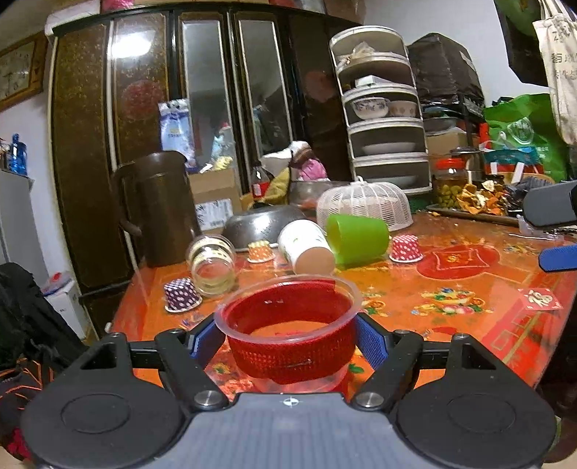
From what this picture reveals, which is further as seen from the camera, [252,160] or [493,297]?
[252,160]

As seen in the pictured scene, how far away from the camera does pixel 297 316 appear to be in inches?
6.52

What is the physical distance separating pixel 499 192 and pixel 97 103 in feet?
4.888

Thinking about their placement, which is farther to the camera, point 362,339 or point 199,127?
point 199,127

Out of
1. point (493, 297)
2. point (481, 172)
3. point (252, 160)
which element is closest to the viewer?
point (493, 297)

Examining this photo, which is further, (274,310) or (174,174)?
(174,174)

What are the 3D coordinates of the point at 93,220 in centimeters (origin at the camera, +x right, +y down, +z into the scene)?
(-84.3, -7.9, 95.8)

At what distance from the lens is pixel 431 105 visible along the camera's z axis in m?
0.959

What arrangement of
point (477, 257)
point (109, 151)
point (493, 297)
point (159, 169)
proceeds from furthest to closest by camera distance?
point (109, 151) > point (159, 169) > point (477, 257) > point (493, 297)

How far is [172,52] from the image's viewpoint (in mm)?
1019

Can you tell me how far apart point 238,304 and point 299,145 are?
2.449ft

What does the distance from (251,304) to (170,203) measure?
47.8 cm

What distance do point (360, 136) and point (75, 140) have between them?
1147 millimetres

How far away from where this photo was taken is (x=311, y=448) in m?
0.041

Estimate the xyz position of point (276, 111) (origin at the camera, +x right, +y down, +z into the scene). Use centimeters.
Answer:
(-6.2, -63.7, 130.5)

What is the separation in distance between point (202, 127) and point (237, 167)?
259 mm

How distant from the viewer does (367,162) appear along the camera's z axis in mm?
710

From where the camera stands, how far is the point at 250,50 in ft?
3.900

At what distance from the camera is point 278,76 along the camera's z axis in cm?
127.8

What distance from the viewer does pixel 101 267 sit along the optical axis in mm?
996

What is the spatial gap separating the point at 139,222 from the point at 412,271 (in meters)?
0.550

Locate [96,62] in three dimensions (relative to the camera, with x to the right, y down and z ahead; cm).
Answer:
(-88.9, -83.2, 84.2)

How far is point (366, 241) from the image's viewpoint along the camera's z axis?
0.364 meters
